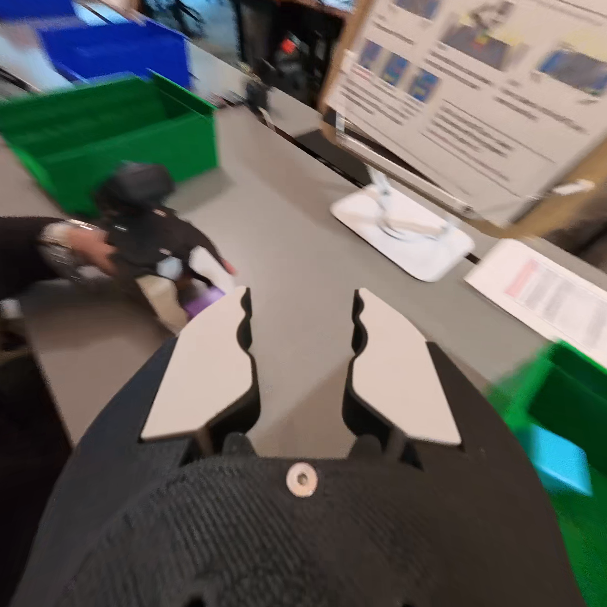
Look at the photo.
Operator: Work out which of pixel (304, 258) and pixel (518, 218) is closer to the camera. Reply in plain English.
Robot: Comparing how far pixel (304, 258) and pixel (518, 218) are from the camera, the nearer is pixel (518, 218).
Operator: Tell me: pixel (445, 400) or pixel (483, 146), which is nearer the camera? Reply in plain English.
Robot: Of pixel (483, 146) and pixel (445, 400), the one nearer the lens is pixel (445, 400).
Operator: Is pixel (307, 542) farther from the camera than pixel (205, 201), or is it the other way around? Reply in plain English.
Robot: Comparing pixel (205, 201) and pixel (307, 542), the more distant object is pixel (205, 201).
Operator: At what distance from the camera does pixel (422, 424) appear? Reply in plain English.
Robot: The camera is separated from pixel (422, 424) by 2.6 inches.
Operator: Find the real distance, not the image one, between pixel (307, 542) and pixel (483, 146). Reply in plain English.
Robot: Straight-line distance, pixel (307, 542) to pixel (483, 146): 13.9 inches.
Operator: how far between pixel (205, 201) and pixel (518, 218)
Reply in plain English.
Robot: In the real scene, pixel (205, 201) and pixel (518, 218) are separated by 18.3 inches, point to point.
